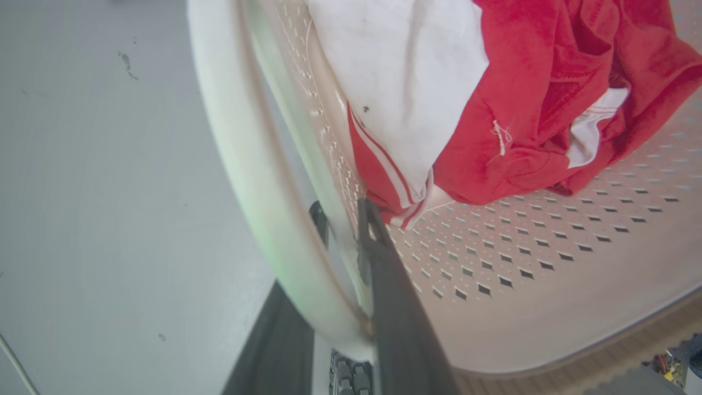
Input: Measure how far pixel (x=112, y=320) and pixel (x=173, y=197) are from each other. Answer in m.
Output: 0.235 m.
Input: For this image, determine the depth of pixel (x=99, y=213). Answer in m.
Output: 0.386 m.
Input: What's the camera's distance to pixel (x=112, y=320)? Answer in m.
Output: 0.413 m.
